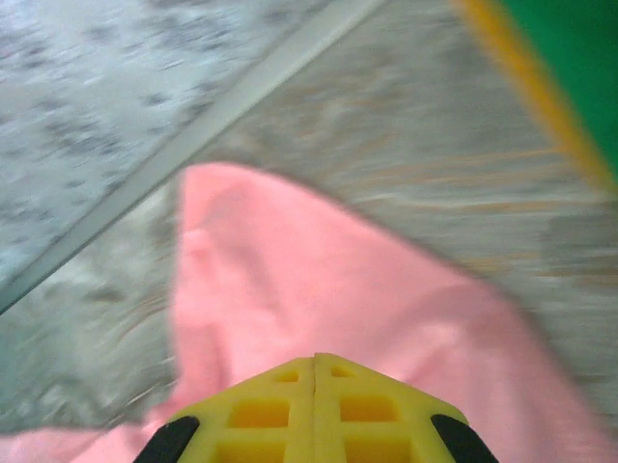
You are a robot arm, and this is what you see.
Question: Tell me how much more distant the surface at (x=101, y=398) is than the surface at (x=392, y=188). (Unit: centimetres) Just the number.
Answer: 12.8

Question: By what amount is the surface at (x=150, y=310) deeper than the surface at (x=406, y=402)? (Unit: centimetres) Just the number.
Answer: 18.4

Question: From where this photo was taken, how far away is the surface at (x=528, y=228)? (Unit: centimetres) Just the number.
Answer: 12.8

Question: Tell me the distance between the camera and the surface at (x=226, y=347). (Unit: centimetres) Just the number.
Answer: 20.3

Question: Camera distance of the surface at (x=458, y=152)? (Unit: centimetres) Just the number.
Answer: 14.2

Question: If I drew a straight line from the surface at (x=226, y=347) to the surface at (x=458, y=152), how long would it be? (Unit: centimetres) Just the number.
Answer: 15.0

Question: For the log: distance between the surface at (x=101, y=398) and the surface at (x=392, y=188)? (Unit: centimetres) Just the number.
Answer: 27.4

